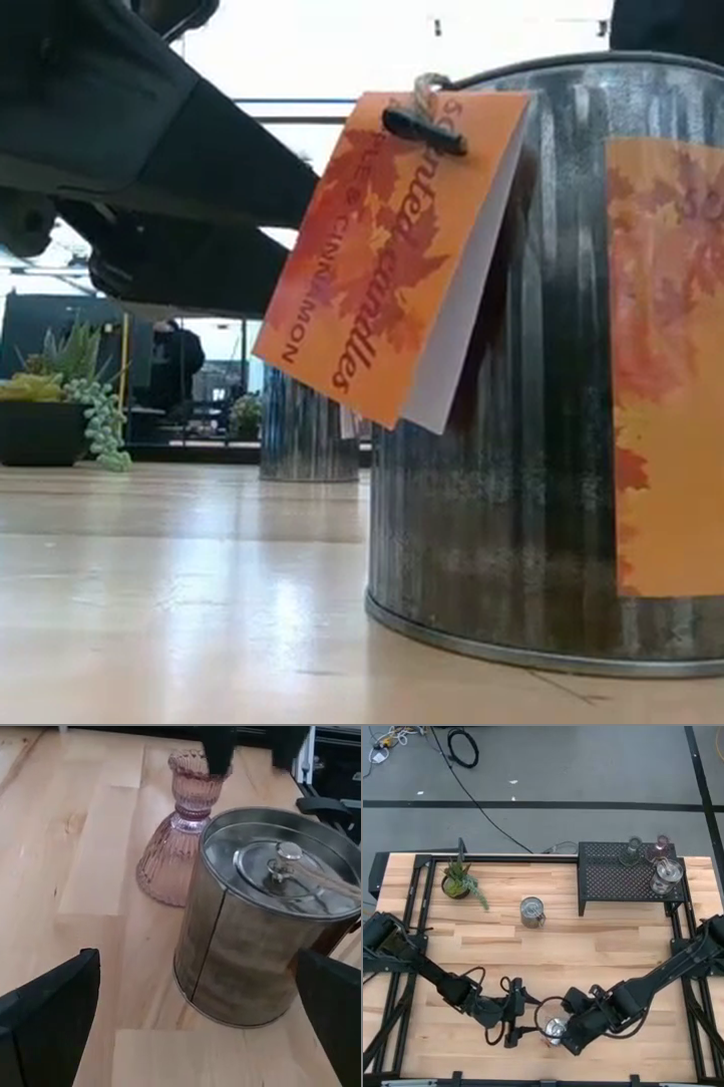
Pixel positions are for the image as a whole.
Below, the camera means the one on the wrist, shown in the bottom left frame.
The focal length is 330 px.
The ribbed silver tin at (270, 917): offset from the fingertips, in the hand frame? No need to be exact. 26 millimeters right, 12 millimeters up and 16 millimeters forward to get there.
